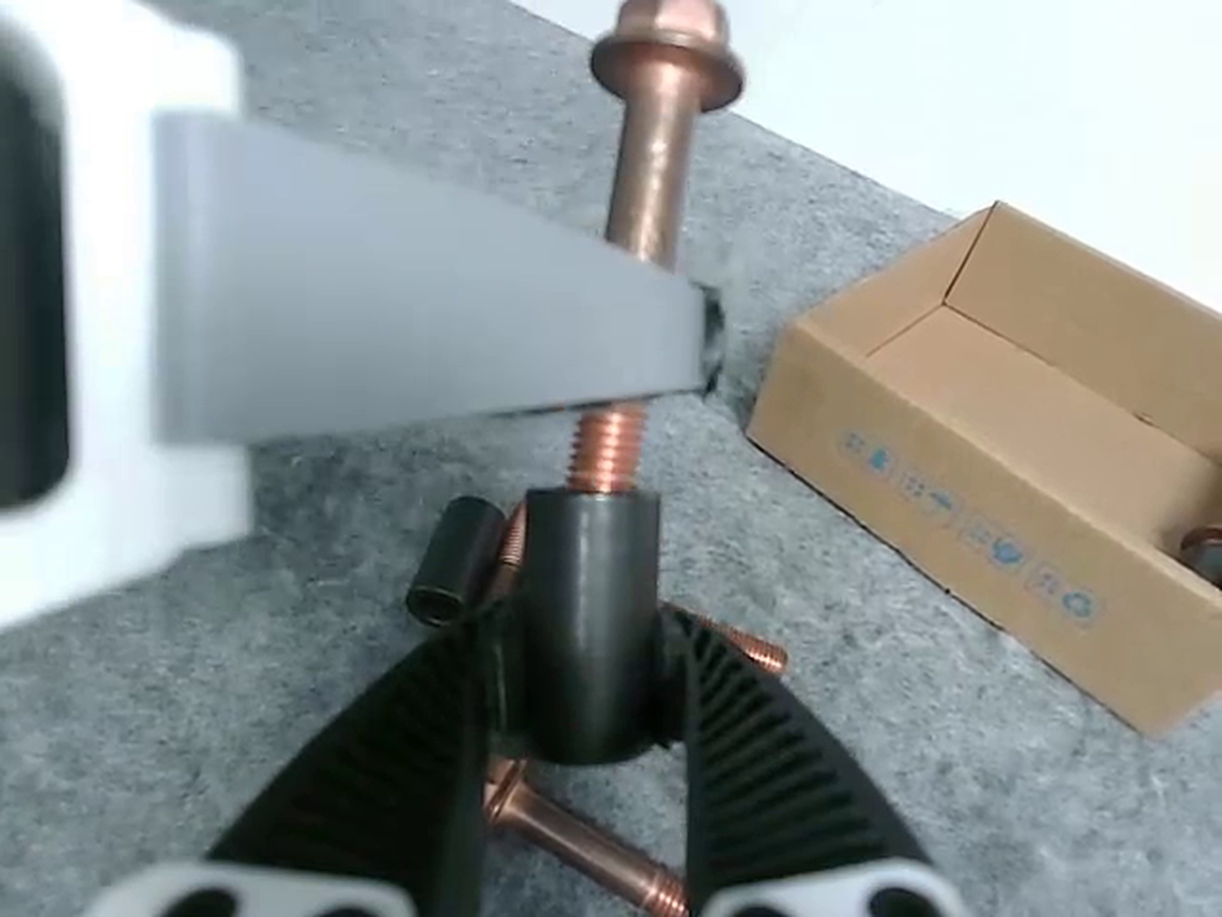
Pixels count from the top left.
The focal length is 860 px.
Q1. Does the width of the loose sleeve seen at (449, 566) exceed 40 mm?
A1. nope

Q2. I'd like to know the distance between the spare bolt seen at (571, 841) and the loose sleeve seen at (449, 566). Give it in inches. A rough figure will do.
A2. approximately 3 in

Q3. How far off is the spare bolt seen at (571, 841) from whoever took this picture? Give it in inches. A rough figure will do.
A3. approximately 7 in

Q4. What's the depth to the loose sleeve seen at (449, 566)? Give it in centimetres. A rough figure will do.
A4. approximately 23 cm

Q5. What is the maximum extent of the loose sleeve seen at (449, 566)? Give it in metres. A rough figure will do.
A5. approximately 0.04 m

